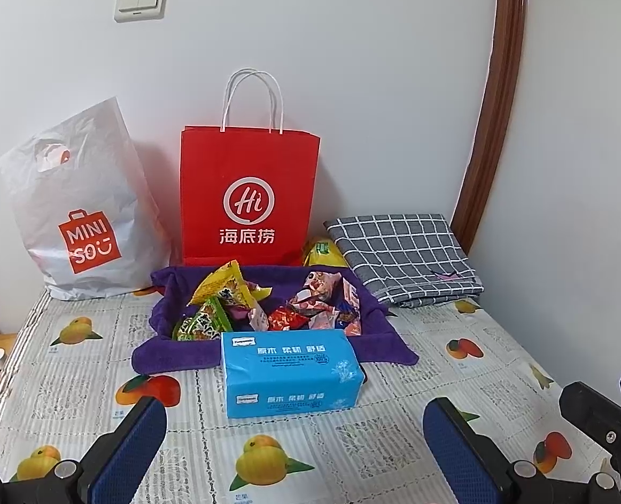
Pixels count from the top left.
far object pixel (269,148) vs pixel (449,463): pixel (269,148)
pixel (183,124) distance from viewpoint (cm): 53.7
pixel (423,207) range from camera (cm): 80.3
